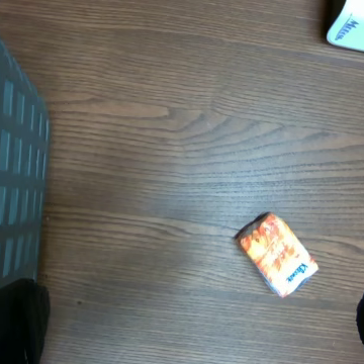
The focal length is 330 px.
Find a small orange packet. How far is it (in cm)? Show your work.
Location: (277, 252)
Edge pixels: (253, 223), (300, 285)
Size in pixels = √((300 - 253)² + (285 - 223)²) = 78 px
Actual size ≈ 8.2 cm
Depth = focal length × actual size / size in pixels = 330 × 8.2 / 78 = 34.7 cm
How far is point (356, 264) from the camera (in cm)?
37.4
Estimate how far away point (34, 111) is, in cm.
28.1
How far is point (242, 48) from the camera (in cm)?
38.0
